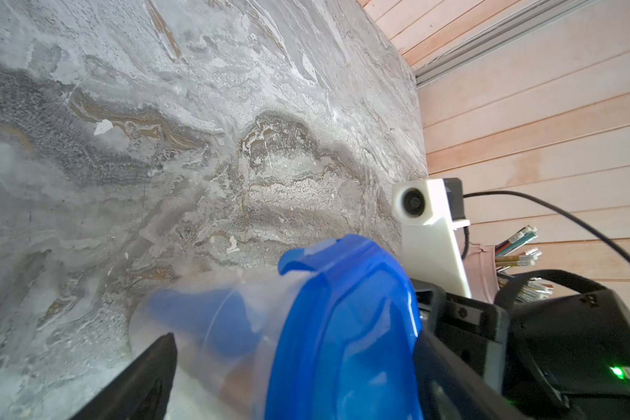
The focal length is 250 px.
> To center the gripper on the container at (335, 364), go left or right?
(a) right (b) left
a
